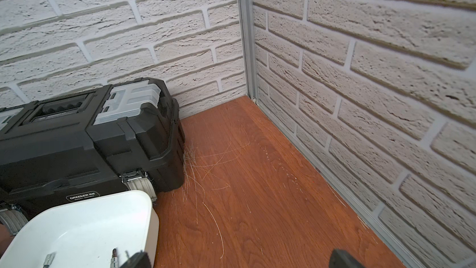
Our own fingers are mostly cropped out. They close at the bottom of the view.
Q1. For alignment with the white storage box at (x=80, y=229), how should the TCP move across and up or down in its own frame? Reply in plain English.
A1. It's 329 mm to the left and 214 mm down.

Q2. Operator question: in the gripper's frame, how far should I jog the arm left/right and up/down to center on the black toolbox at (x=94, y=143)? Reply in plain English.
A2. To line the gripper up with the black toolbox at (x=94, y=143) in its own frame, it should move 247 mm to the left and 39 mm down.

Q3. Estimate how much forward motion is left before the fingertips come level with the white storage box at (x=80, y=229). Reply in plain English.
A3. The white storage box at (x=80, y=229): 218 mm.

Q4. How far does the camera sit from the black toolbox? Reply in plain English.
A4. About 318 mm from the camera.

